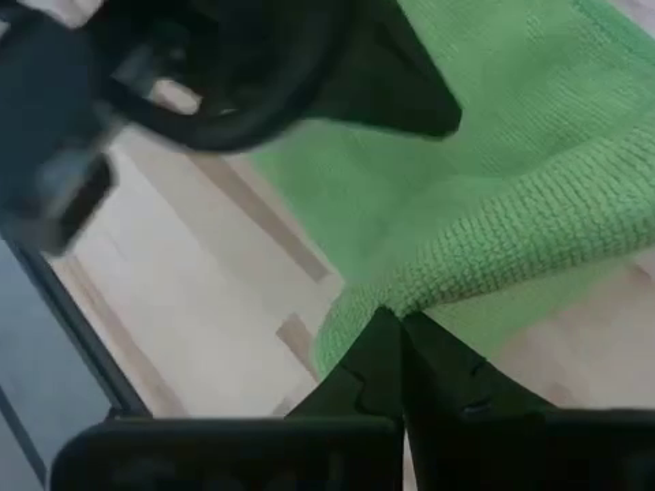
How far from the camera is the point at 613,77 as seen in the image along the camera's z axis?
0.158 metres

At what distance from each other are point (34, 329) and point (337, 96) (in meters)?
0.285

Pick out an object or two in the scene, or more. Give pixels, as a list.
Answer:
- towel (382, 295)

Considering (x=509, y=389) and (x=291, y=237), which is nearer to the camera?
(x=509, y=389)

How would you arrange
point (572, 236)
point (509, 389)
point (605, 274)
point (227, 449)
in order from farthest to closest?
point (605, 274), point (572, 236), point (509, 389), point (227, 449)

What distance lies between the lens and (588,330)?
16.4 cm

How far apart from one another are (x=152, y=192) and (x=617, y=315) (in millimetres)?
243

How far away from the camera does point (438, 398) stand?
68 mm

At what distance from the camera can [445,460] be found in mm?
66

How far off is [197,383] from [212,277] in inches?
2.38

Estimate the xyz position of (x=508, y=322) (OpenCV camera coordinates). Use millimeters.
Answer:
(73, 31, 174)

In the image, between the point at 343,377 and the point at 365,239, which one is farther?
the point at 365,239

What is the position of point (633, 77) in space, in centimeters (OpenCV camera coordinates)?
(11.2, -6.2, 15.5)

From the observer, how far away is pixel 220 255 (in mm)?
242

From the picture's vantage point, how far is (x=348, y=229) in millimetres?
208

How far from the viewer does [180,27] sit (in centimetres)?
12.1

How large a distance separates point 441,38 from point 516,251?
0.391ft

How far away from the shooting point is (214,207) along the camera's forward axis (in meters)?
0.244
